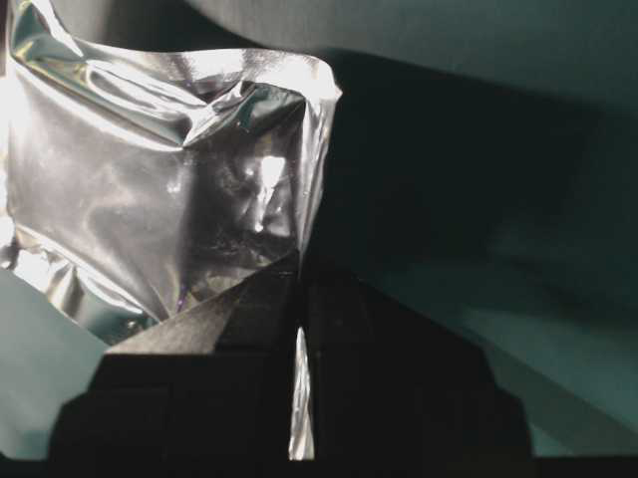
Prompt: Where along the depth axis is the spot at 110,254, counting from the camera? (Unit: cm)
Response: ~21.1 centimetres.

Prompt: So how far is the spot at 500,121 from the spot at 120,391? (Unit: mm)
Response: ~91 millimetres.

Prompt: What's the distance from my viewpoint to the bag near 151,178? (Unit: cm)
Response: ~19.1 centimetres.

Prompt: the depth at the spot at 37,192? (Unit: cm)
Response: ~22.6 centimetres.

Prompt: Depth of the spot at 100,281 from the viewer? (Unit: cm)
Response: ~21.9 centimetres.

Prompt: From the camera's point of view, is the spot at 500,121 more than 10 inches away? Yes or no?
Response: No.

